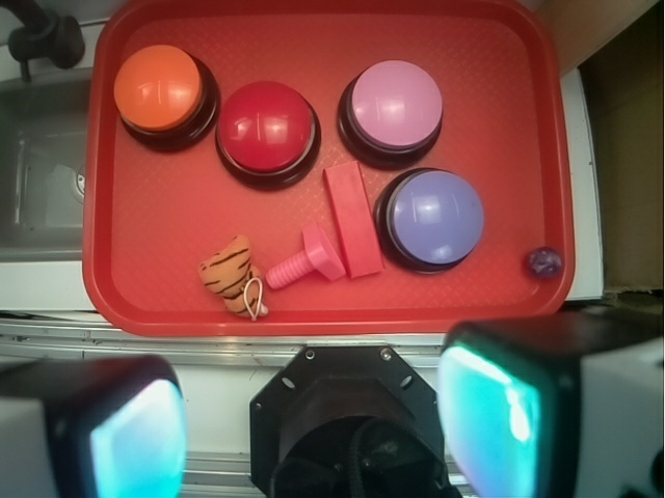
<question>Which half of a mirrored copy of this photo contains the plush tiger, left or right?
A. right
B. left</question>
<answer>A</answer>
<question>Suppose the image is mirrored across its vertical midline. Is the plush tiger then left or right of centre?
A. right
B. left</question>
<answer>A</answer>
